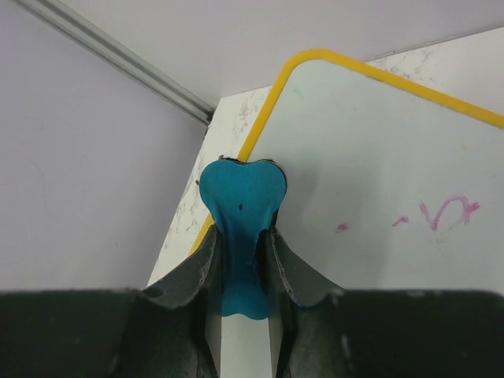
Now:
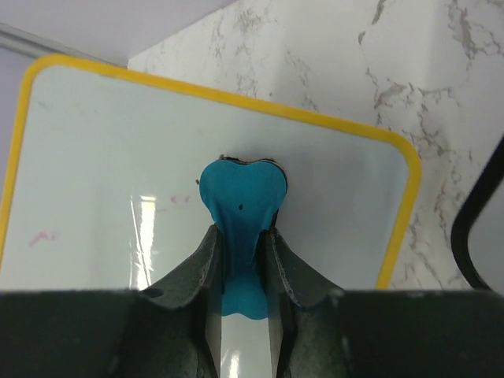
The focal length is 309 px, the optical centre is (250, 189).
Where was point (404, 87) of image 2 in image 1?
out of view
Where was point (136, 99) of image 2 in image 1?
[394, 104]
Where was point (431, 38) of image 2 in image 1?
out of view
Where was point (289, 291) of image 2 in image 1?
on the gripper
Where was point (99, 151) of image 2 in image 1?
[342, 147]
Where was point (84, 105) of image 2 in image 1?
[337, 100]
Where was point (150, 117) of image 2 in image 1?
[405, 123]
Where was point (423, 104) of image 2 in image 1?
out of view
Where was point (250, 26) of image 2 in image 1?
hidden
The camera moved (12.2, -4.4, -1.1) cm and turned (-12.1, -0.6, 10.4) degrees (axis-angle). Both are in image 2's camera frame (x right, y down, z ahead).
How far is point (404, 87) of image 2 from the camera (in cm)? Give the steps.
In image 1: out of view, so can't triangulate
Estimated depth ≈ 17.4 cm
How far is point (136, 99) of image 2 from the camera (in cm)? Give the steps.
In image 1: (394, 104)
Lens distortion: small
Without the rotation = (394, 104) rotated by (12.1, 0.6, -10.4) degrees = (386, -1)
Parallax in x = 386 - 136 = 250 px
Pixels from centre = 386 - 250 = 136 px
Depth = (focal length * move right - pixels from centre * move ahead) / parallax = (309 * 12.2 - 136 * (-1.1)) / 250 = (3769.8 - (-149.6)) / 250 = 3919.4 / 250 = 15.7 cm
